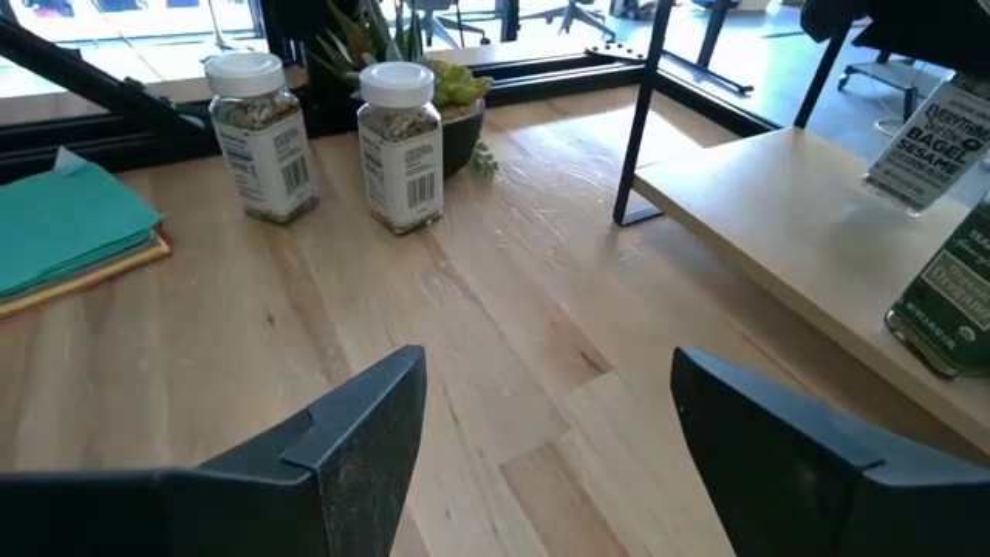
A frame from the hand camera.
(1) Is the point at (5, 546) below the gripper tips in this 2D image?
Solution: yes
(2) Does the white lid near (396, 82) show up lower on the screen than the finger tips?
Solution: no
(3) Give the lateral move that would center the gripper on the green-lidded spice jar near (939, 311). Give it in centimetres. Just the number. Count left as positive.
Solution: -18.8
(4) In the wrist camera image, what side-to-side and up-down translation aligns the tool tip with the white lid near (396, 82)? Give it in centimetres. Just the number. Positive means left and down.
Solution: +7.5, -6.1
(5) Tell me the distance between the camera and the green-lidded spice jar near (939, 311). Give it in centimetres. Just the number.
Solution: 22.6
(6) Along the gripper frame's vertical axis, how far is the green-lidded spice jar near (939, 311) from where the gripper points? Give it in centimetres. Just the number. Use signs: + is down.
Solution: +3.8
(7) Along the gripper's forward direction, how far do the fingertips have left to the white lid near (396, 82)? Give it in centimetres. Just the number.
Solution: 22.3
